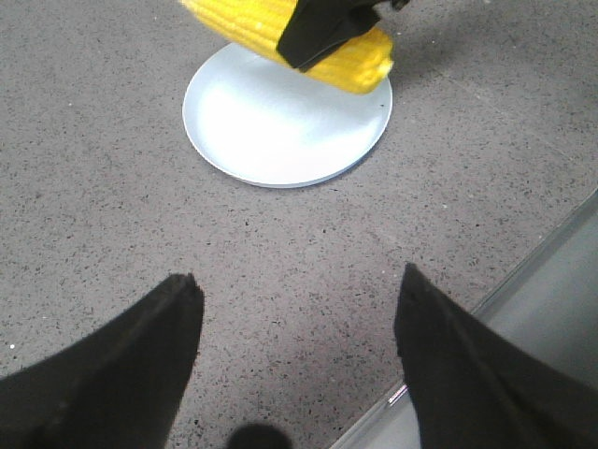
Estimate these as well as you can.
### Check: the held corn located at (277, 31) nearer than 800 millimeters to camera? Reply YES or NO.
YES

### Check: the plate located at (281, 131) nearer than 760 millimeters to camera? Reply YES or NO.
YES

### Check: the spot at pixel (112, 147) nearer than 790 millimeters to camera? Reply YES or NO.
YES

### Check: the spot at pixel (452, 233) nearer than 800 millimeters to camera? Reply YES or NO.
YES

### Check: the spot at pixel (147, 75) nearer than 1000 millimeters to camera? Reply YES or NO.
YES

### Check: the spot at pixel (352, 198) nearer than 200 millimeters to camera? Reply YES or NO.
NO

